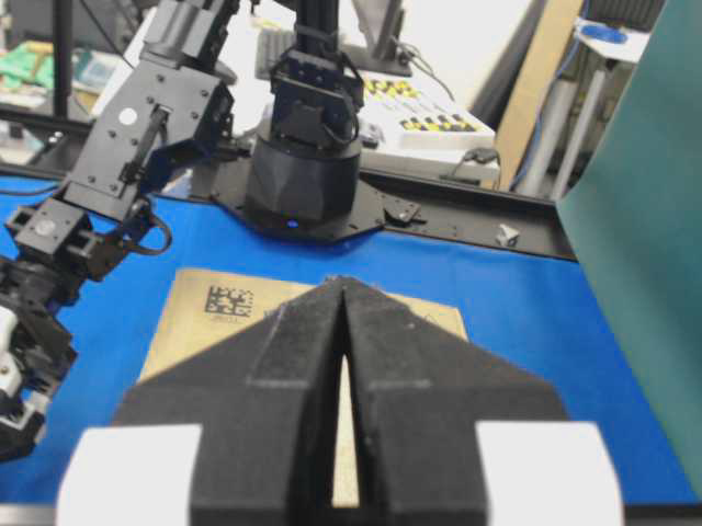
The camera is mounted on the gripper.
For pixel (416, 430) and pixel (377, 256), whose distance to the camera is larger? pixel (377, 256)
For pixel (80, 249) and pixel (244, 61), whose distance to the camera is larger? pixel (244, 61)
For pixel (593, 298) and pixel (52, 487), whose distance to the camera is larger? pixel (593, 298)
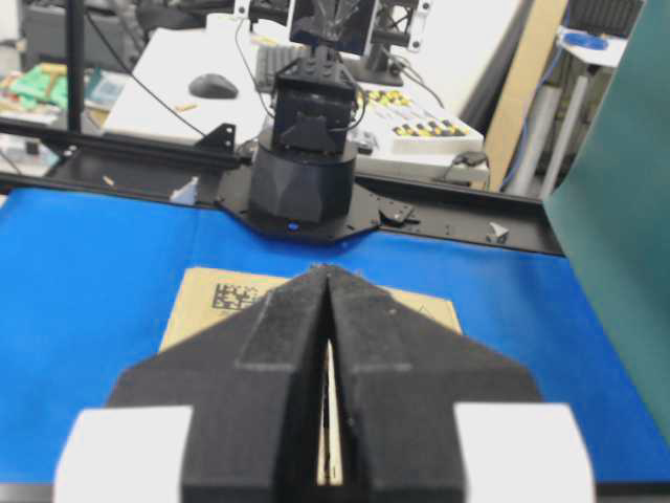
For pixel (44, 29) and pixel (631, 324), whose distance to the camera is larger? pixel (44, 29)
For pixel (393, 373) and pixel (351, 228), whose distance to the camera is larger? pixel (351, 228)
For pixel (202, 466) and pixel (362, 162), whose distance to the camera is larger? pixel (362, 162)
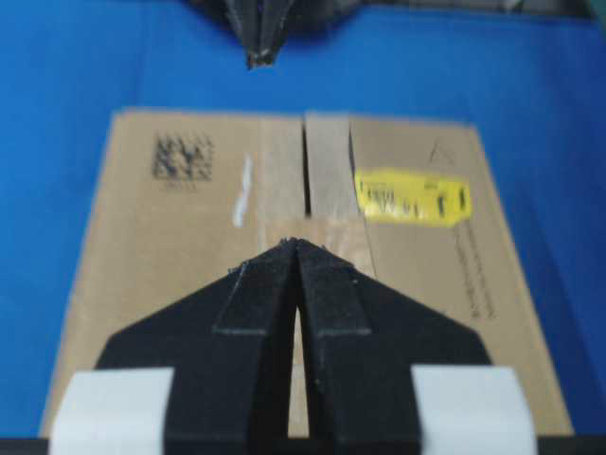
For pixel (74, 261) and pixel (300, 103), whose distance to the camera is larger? pixel (300, 103)
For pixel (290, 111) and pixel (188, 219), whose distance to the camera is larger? pixel (290, 111)
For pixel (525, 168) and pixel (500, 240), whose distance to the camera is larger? pixel (525, 168)
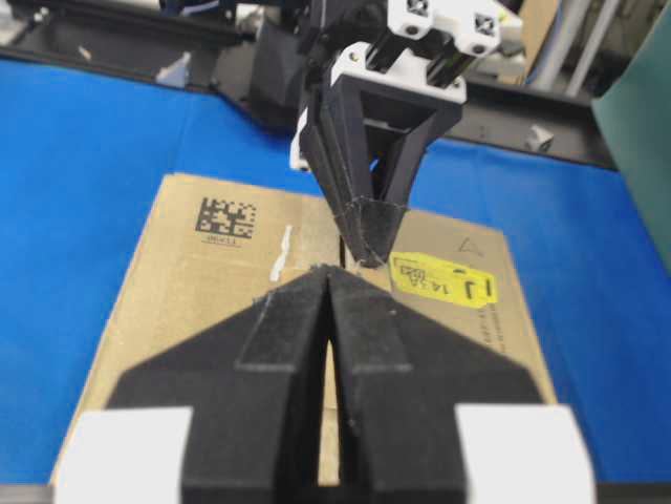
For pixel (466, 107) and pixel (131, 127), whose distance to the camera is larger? pixel (466, 107)
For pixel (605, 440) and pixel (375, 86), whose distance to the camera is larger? pixel (605, 440)
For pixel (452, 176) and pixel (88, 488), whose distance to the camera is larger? pixel (452, 176)
